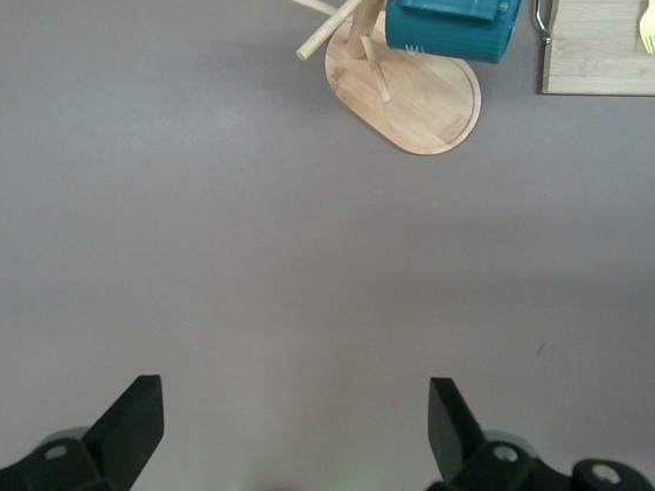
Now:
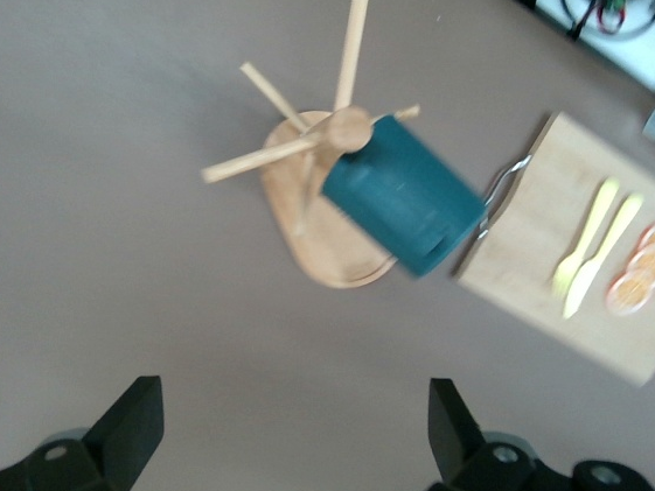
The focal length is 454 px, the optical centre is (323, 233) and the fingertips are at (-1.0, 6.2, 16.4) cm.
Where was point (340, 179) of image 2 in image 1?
[395, 10]
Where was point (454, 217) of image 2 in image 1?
out of view
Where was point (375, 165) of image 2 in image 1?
out of view
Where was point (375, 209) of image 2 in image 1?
[433, 7]
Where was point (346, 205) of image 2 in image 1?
[409, 35]
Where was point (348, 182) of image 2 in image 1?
[402, 3]
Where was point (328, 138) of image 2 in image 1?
out of view
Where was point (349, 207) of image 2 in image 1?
[412, 33]
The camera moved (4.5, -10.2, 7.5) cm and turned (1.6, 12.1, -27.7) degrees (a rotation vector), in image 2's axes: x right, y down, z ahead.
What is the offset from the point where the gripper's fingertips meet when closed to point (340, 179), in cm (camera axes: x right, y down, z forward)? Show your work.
Match in image 1: (395, 10)
Lens distortion: small
With the camera's turn undone = (395, 10) rotated by (-1.6, -12.1, 27.7) degrees = (390, 66)
Disparity in y = 66 − 179 = -113 px
Pixels from centre = 66 − 233 = -167 px
Depth = (focal length × move down − pixels from centre × move ahead) / disparity = (454 × (-10.2) − (-167) × 7.5) / (-113) = (-4630.8 − (-1252.5)) / (-113) = -3378.3 / (-113) = 29.9 cm
Right of the camera = (x − centre x) × depth / focal length = (340 − 323) × 29.9 / 454 = 1.1 cm
Down from the camera = (y − centre y) × depth / focal length = (179 − 233) × 29.9 / 454 = -3.6 cm
From the fingertips = (right, down, depth) − fingertips = (1.1, -3.6, 29.9) − (-1.0, 6.2, 16.4) = (2.1, -9.8, 13.5) cm
If I closed now, would that point be between the fingertips? no
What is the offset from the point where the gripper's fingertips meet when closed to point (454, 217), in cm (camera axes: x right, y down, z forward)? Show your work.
Match in image 1: out of view, so can't triangulate
Depth ≈ 29.2 cm
Right of the camera = (x − centre x) × depth / focal length = (454 − 323) × 29.2 / 454 = 8.4 cm
Down from the camera = (y − centre y) × depth / focal length = (217 − 233) × 29.2 / 454 = -1.0 cm
From the fingertips = (right, down, depth) − fingertips = (8.4, -1.0, 29.2) − (-1.0, 6.2, 16.4) = (9.4, -7.2, 12.8) cm
If I closed now, would that point be between the fingertips? no
